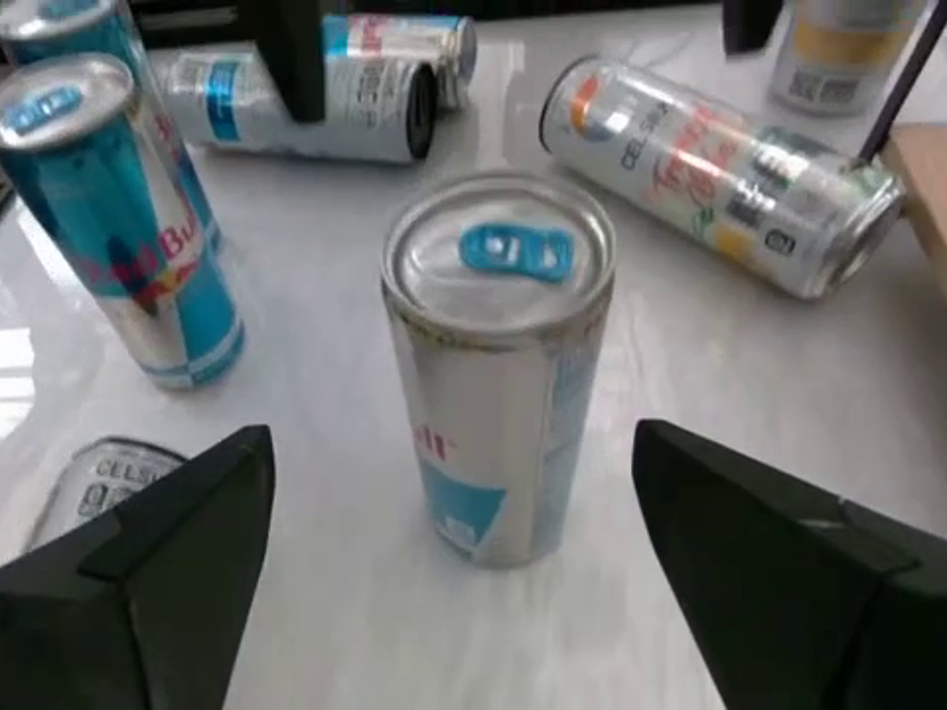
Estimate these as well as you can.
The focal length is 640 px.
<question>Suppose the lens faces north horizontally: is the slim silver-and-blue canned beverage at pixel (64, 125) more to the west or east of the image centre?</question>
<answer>west</answer>
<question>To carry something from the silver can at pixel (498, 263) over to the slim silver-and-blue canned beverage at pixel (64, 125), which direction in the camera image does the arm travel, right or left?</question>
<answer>left</answer>
